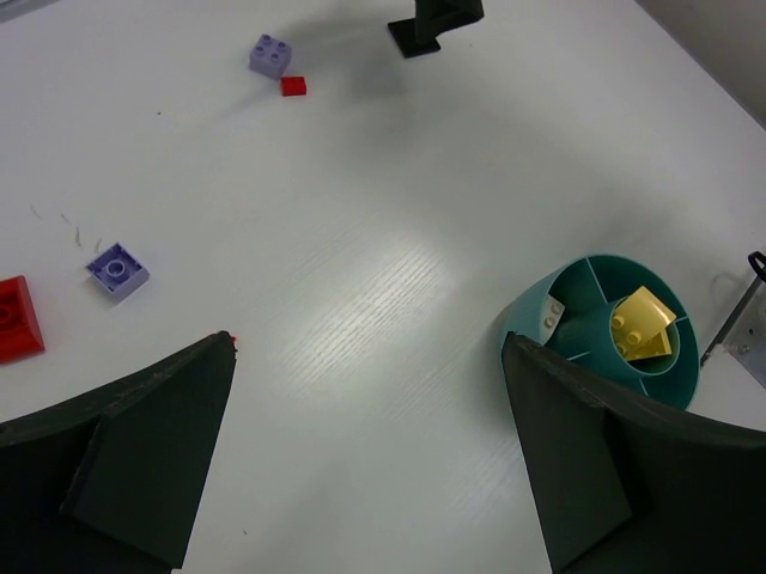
After swapping the positions of the red lego at (19, 329) and the yellow lego at (642, 316) in an editor, which side of the red lego at (19, 329) is the yellow lego at (642, 316) on, right or left?

Left.

Would you need to add to the red lego at (19, 329)'s x-coordinate to reach the centre's x?

Yes.

